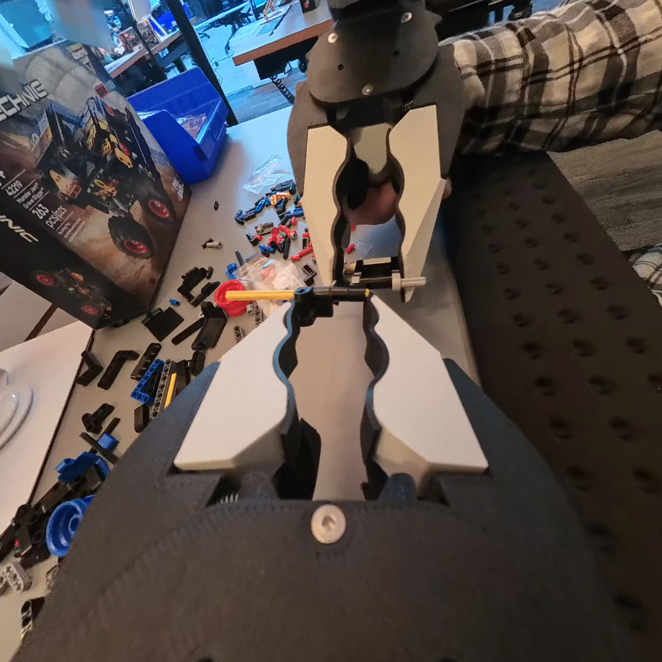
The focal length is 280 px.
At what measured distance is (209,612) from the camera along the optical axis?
4.0 centimetres

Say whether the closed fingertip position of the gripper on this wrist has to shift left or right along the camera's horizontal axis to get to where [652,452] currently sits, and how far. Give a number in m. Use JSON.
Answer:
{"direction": "right", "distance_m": 0.141}

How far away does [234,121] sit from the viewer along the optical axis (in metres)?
1.327

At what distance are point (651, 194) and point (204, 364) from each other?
164.4 cm

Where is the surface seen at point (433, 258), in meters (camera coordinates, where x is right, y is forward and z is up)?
(0.089, 0.243, 0.063)

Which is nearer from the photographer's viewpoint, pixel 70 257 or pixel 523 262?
pixel 523 262

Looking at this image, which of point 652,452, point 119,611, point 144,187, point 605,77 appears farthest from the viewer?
point 144,187

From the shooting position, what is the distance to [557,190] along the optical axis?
0.218 m

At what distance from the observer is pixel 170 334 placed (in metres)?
0.285

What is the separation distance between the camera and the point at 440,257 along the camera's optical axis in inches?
9.47

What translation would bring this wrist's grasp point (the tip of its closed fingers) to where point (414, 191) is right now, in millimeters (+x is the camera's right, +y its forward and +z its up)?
(44, -7, 57)

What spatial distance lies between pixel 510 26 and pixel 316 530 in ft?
1.134

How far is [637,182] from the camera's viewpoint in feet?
3.604

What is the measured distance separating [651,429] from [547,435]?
4.1cm

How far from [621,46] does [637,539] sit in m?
0.315

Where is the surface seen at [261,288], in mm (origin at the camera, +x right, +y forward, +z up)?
(-68, 270, 42)

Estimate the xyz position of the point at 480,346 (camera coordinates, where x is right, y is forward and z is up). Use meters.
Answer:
(0.096, 0.178, -0.010)

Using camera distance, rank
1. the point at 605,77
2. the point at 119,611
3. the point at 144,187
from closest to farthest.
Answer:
the point at 119,611 < the point at 605,77 < the point at 144,187

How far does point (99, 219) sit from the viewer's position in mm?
276

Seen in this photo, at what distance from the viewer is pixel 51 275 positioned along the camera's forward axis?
0.837 feet

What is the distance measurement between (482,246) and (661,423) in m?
0.140

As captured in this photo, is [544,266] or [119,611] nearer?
[119,611]

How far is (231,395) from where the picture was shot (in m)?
0.080

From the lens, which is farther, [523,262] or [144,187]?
[144,187]

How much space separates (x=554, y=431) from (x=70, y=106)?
47.8 cm

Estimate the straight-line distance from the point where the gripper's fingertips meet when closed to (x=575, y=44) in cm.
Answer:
27.0

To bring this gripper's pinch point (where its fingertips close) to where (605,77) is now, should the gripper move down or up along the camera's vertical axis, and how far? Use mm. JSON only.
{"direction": "up", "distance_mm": 175}
